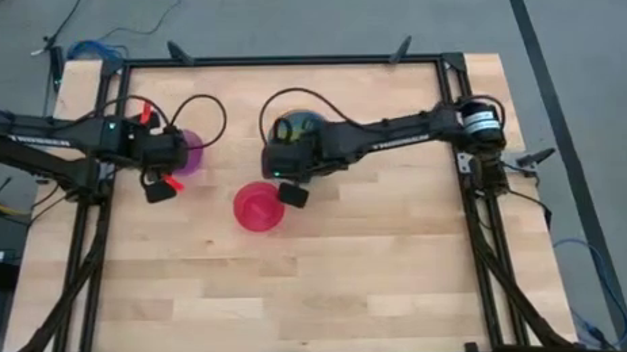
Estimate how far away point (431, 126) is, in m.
0.673
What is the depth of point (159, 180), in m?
0.884
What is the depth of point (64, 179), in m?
0.875
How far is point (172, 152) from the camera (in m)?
0.762
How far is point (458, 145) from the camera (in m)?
0.695
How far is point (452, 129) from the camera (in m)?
0.662
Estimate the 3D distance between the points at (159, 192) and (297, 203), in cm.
28.0
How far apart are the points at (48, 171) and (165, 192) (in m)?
0.230
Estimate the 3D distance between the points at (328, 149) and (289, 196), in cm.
19.8
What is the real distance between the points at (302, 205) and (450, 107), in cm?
34.8
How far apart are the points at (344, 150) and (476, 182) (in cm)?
37.7
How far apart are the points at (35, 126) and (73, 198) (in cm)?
27.7
